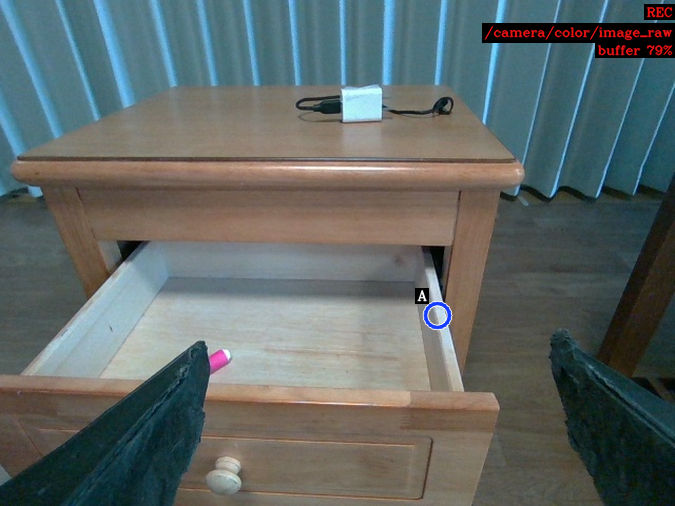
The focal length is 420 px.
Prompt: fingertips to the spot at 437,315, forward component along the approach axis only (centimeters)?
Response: 22.9 cm

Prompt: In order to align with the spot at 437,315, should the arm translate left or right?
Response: right

